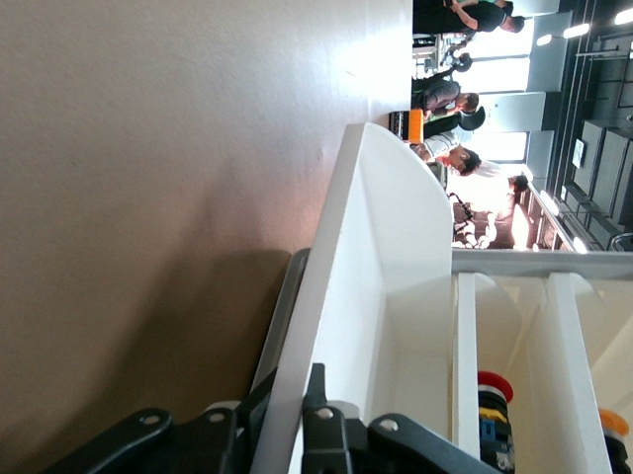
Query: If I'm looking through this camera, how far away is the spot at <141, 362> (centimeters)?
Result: 17.8
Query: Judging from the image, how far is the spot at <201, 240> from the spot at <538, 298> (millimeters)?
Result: 269
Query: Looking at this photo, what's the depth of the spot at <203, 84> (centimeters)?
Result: 21.5
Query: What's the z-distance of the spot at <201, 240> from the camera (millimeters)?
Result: 219
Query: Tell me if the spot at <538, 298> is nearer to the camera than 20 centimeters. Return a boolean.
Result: false
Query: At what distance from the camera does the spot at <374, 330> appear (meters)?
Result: 0.302
